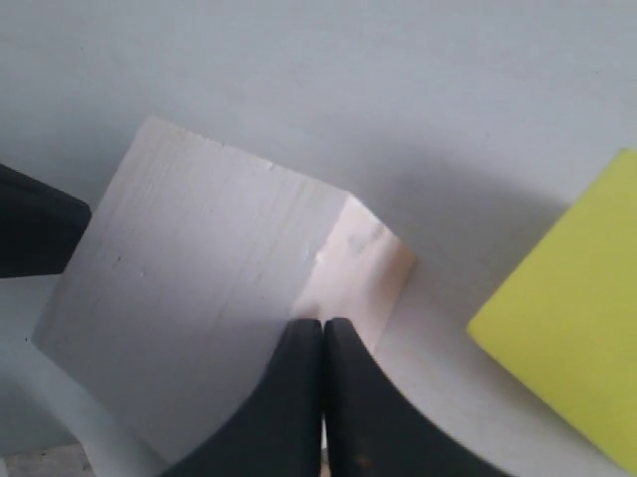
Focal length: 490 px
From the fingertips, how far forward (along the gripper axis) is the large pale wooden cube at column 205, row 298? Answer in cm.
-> 1.3 centimetres
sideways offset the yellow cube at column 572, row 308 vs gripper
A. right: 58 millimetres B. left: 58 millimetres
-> A. right: 58 millimetres
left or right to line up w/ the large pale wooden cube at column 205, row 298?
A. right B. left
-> B. left
